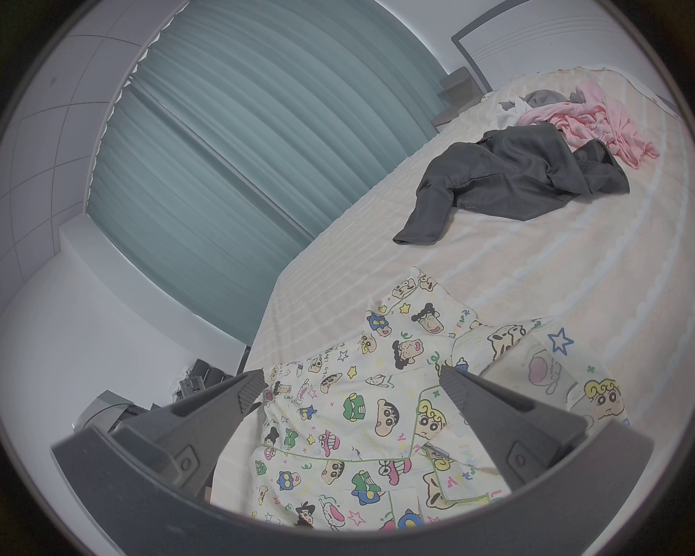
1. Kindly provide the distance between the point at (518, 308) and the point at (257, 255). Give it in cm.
171.6
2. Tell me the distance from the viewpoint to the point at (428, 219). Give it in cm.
38.0
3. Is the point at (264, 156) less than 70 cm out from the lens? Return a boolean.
false
